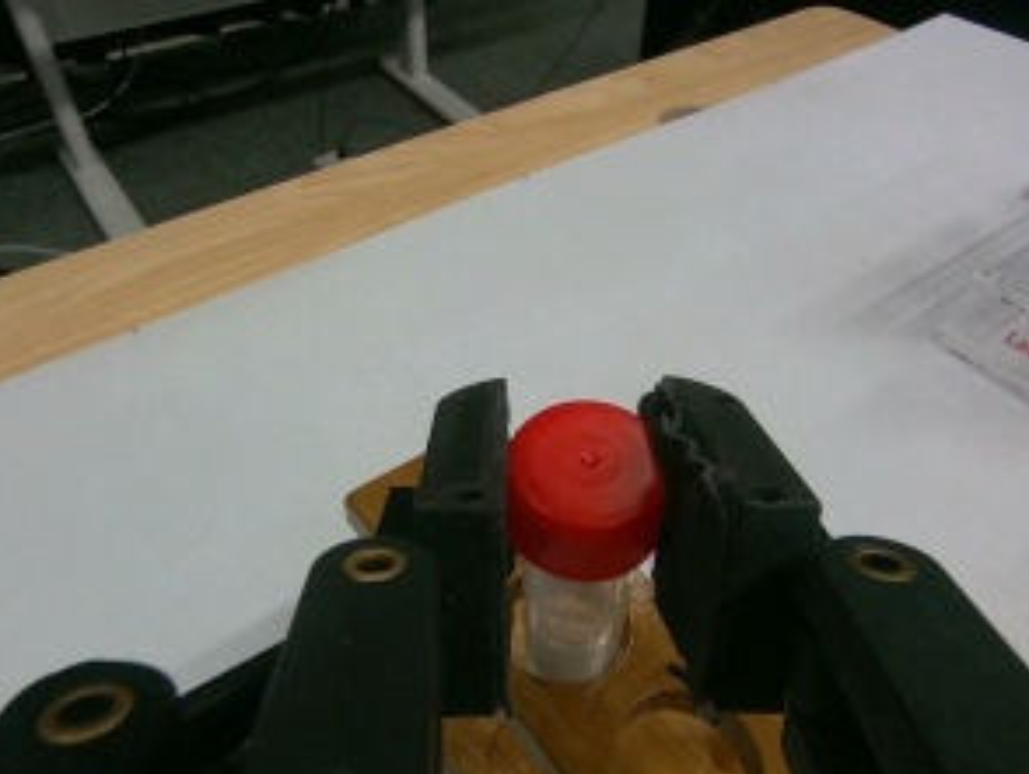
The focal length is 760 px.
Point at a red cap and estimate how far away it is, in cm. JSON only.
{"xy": [586, 506], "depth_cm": 8.1}
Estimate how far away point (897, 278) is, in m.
0.343
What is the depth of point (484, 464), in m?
0.081
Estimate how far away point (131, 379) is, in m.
0.283
